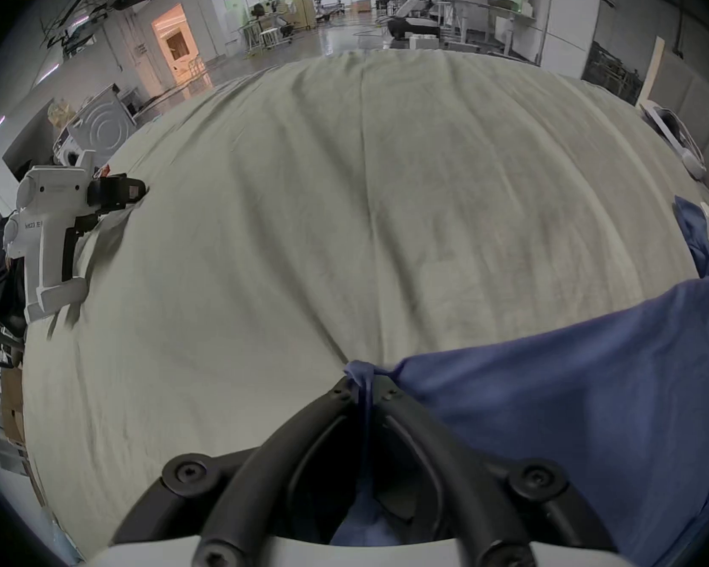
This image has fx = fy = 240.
What's the depth of pixel (344, 189) in this frame?
Answer: 153 mm
What's the depth of pixel (404, 106) in this frame?
Answer: 203 mm
What's the depth of pixel (234, 271) in this frame?
Answer: 140 mm
What's the depth of pixel (200, 169) in this frame?
Answer: 223 mm
